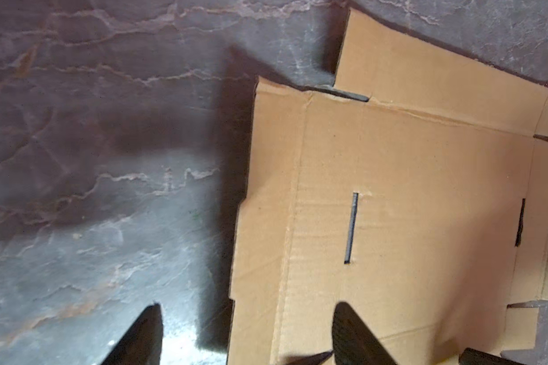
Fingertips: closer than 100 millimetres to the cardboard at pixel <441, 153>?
no
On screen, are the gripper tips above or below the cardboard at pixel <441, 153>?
below
